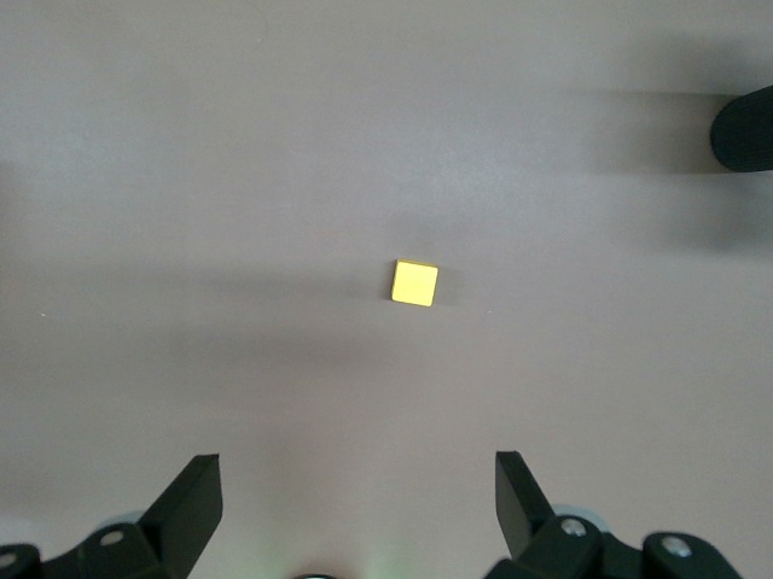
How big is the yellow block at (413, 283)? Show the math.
True size ≈ 5.2 cm
Edge pixels: (410, 303), (418, 262)
Size in pixels = √((418 - 410)² + (303 - 262)²) = 42 px
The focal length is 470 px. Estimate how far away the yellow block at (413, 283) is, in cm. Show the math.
Distance from the camera = focal length × true size / size in pixels = 470 × 5.2 / 42 = 58.2 cm
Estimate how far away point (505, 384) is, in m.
0.648
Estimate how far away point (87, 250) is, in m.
0.623
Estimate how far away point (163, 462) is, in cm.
67.4
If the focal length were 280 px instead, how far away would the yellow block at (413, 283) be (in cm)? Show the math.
Distance from the camera = focal length × true size / size in pixels = 280 × 5.2 / 42 = 34.7 cm
